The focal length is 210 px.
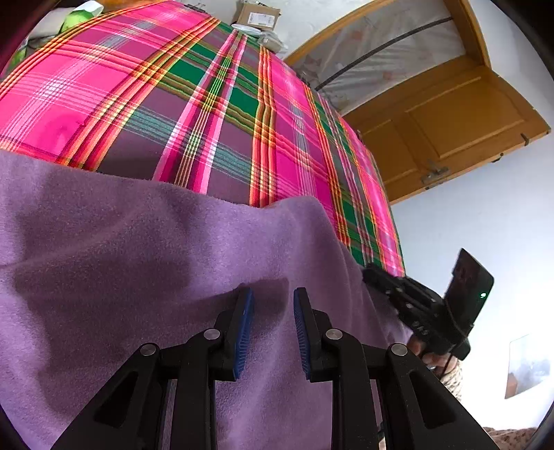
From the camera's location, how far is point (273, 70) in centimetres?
31.8

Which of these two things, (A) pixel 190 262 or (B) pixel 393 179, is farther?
(B) pixel 393 179

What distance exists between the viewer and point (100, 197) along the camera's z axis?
0.070 meters

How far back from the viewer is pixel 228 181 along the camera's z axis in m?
0.158

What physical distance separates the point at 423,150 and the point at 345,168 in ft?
3.574

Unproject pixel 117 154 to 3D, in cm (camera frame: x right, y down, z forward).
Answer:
(-9.9, -5.3, 10.0)

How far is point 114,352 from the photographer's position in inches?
2.57

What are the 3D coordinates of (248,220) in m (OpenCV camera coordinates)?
(-0.016, -0.010, 0.123)

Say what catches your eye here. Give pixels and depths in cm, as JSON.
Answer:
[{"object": "plaid-covered bed", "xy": [194, 103], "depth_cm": 15.8}, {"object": "purple fleece garment", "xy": [145, 262], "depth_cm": 8.2}]

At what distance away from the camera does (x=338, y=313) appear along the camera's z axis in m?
0.177

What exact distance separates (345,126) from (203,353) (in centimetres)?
60.5

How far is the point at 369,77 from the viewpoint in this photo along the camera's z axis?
4.161 feet

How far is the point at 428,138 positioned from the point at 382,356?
1.470m

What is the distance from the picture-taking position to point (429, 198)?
116.0cm

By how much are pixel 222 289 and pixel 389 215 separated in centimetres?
51.7

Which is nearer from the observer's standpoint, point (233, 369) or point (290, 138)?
point (233, 369)

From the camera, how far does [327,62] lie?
1177 mm

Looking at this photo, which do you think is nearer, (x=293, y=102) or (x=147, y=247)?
(x=147, y=247)
